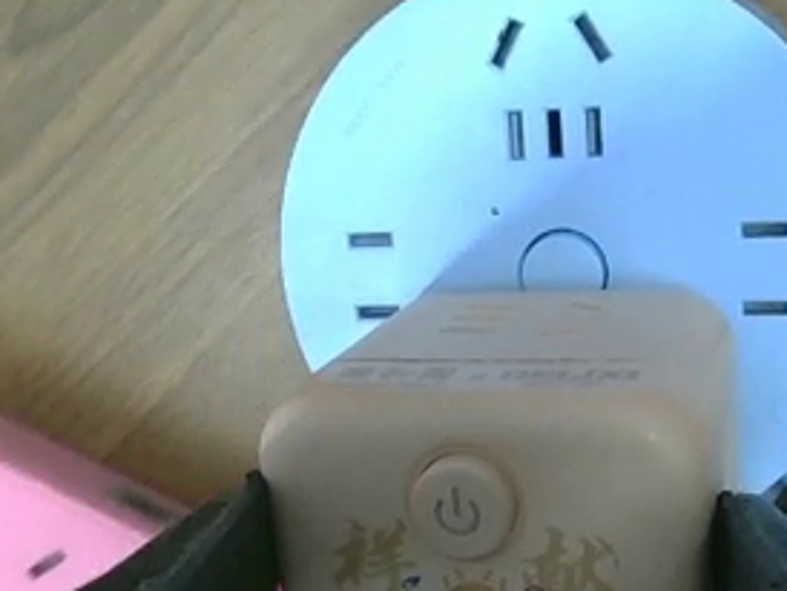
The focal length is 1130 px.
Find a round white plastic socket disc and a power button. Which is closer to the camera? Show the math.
Round white plastic socket disc: at (558, 119), depth ≈ 18.0 cm
Power button: at (463, 506), depth ≈ 12.9 cm
Comparison: 12.9 < 18.0
Closer: power button
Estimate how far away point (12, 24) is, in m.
0.215
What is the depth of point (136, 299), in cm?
23.2
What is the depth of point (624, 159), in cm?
18.1
